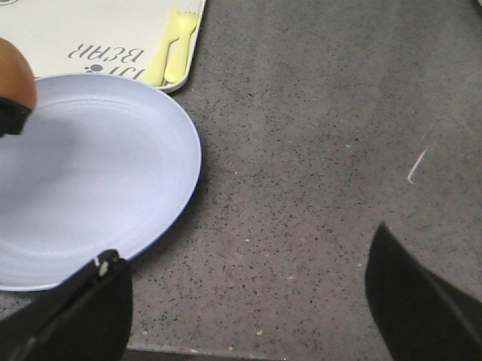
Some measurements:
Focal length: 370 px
How far left or right should I steer the arm to line up with the plate at pixel (101, 168)? Roughly is fine. Write numbers in words.
Left thirteen centimetres
Going 10 centimetres along the direction the fingers point: short of the plate at pixel (101, 168) still?
Yes
